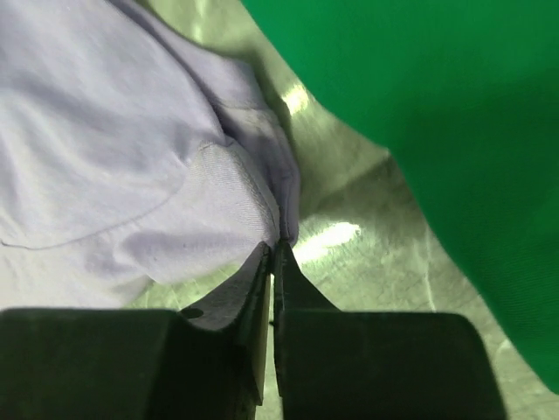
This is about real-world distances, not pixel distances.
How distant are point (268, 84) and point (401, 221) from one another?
8.3 centimetres

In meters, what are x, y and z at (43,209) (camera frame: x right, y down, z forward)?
(-0.154, 0.001, 0.215)

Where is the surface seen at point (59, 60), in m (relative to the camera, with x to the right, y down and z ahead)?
(-0.114, -0.074, 0.171)

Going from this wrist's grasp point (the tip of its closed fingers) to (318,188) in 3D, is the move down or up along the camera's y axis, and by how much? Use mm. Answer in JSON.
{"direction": "up", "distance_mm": 28}

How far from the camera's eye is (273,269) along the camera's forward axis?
0.116 metres

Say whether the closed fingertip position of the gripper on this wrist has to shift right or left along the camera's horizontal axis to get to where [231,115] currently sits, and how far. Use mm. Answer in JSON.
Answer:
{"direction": "left", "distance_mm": 19}

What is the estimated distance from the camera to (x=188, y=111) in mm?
159

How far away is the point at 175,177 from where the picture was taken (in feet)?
0.563

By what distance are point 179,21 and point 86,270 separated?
0.169 m

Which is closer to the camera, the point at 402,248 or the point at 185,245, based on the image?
the point at 402,248

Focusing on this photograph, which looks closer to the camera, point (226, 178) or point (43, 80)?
point (226, 178)

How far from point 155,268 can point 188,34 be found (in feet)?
0.412

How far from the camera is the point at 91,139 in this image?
182 mm

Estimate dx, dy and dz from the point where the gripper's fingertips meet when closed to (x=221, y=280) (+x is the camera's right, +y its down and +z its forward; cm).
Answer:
(-3.4, 2.4, 5.5)

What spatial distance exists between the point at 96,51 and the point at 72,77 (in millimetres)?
24

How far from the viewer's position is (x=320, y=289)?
18.1 cm

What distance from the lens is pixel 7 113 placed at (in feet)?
0.635

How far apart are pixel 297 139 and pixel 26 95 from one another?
15.4 cm

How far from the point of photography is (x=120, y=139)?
177 millimetres

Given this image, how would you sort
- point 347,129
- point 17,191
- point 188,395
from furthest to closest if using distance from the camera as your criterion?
point 17,191, point 347,129, point 188,395

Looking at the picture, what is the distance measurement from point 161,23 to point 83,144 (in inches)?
3.15

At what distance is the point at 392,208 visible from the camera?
0.494 ft

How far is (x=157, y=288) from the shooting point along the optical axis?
225 mm

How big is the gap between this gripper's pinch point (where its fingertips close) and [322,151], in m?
0.048

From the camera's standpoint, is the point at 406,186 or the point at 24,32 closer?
the point at 406,186

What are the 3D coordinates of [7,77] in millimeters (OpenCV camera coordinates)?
(-152, -71, 185)

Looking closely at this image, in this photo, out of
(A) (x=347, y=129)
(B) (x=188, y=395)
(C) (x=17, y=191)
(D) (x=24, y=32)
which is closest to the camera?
(B) (x=188, y=395)
